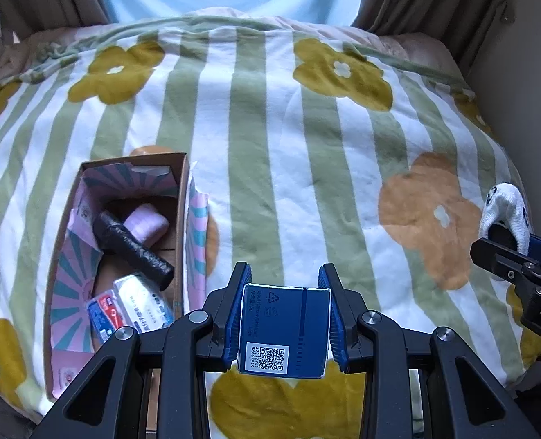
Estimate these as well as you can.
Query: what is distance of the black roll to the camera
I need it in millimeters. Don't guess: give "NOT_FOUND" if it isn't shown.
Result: roughly 311 millimeters
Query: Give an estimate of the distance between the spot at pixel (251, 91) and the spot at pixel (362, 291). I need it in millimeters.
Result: roughly 450 millimeters
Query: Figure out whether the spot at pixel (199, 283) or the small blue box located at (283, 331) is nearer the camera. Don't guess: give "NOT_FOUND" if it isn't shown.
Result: the small blue box located at (283, 331)
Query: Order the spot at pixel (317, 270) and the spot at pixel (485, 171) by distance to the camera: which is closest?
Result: the spot at pixel (317, 270)
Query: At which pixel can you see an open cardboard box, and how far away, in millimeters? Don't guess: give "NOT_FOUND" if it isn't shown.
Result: (181, 202), 296 millimeters
